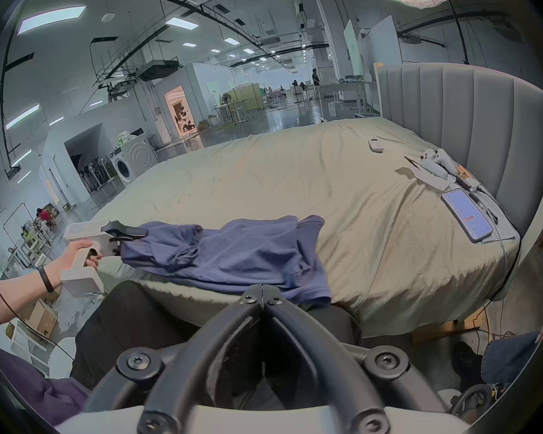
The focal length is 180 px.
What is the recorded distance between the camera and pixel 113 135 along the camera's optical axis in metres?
4.74

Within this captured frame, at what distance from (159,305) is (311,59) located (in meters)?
8.03

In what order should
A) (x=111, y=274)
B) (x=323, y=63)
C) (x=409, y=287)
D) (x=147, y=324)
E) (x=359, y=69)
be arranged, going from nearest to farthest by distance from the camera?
1. (x=409, y=287)
2. (x=147, y=324)
3. (x=111, y=274)
4. (x=359, y=69)
5. (x=323, y=63)

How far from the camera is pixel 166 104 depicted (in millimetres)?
5883

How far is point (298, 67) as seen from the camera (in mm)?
5371

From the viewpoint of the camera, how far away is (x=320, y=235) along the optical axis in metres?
0.35

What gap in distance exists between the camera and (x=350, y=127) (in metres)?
0.86

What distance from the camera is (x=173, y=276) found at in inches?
12.66

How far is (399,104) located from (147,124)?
8721 mm

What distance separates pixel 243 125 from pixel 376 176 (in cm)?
518.0

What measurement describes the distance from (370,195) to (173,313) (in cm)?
55.9

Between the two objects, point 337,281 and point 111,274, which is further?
point 111,274

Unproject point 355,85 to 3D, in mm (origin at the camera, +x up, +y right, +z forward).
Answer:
(2340, 1551, 2440)

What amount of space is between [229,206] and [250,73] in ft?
25.75

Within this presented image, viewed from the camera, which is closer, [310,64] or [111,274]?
[111,274]

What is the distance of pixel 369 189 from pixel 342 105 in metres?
5.50

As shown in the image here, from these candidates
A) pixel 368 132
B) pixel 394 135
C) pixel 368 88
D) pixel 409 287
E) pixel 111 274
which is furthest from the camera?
pixel 368 88

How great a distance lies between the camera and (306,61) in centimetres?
513.3

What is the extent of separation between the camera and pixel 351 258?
288mm

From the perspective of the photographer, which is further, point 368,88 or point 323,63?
point 323,63

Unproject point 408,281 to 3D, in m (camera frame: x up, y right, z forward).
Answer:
(-0.103, 0.216, 0.221)

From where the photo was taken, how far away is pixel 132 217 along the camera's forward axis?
62.6 centimetres

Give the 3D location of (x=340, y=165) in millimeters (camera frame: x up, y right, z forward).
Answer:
(166, 227, 549)
